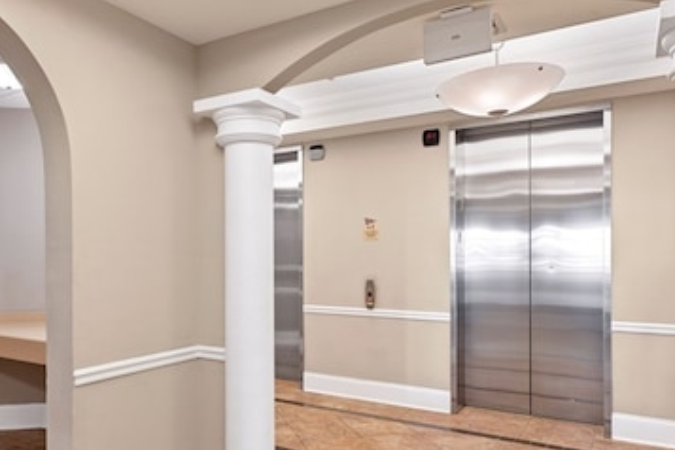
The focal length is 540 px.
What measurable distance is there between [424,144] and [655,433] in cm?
302

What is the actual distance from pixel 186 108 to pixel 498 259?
3.22 m

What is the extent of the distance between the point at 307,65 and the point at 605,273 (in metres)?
3.12

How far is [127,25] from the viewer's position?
114 inches

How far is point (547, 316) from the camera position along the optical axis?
503 cm

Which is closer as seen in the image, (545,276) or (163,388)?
(163,388)

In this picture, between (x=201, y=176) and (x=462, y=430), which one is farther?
(x=462, y=430)

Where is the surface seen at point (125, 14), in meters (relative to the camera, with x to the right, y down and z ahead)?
(-1.16, -1.14, 2.90)

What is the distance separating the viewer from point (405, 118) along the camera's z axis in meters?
5.03

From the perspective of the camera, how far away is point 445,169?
5.32 metres

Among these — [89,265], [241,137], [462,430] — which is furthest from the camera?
[462,430]

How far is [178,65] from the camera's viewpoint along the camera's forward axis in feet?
10.7

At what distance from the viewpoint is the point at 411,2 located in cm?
278

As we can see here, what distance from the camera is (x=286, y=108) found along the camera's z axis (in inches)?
127

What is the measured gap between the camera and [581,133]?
496 centimetres

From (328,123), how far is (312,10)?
2356mm

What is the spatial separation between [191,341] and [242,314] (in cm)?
45

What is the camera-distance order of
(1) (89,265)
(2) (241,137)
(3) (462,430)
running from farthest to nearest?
(3) (462,430) > (2) (241,137) > (1) (89,265)

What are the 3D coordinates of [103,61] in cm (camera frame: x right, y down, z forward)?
(-122, -84, 273)

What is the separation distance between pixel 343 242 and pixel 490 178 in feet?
5.05

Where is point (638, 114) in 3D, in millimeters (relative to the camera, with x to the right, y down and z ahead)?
(2299, -842, 4748)

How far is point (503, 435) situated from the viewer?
4.59 m

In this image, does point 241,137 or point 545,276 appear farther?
point 545,276
